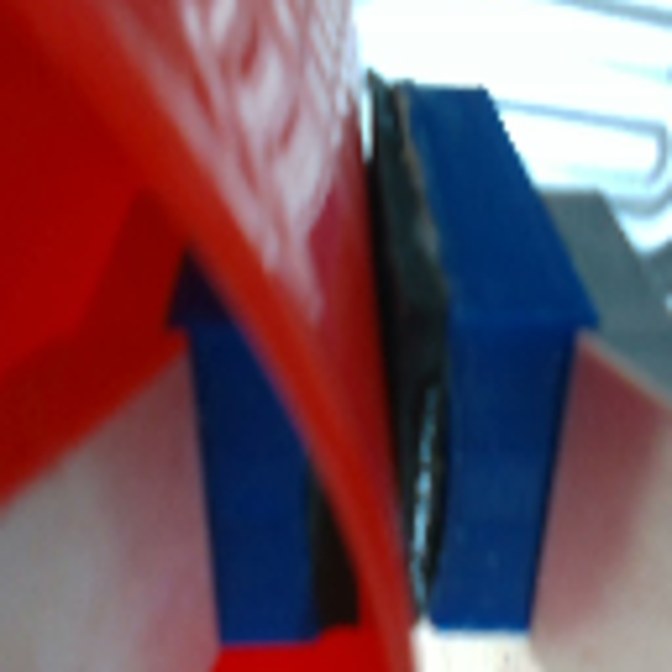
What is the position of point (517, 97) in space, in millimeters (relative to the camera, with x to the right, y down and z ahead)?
(75, -74, 273)

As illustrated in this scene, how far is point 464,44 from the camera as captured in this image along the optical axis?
0.867ft

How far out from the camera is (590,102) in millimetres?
278

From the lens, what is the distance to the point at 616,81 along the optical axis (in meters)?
0.28

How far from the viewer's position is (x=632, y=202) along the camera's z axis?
0.29m

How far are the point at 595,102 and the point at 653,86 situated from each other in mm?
26

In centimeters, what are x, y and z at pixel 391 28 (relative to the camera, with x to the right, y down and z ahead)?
(2.2, -9.1, 25.9)

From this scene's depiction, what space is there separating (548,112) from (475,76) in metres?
0.04

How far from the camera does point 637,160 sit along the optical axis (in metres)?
0.29

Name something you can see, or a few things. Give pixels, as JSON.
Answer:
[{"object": "red cup", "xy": [186, 238]}]

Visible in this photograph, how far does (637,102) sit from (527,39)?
0.181ft

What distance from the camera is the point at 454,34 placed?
0.26 metres

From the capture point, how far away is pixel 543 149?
0.28 m

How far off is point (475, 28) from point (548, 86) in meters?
0.04

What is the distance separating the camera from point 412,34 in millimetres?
261
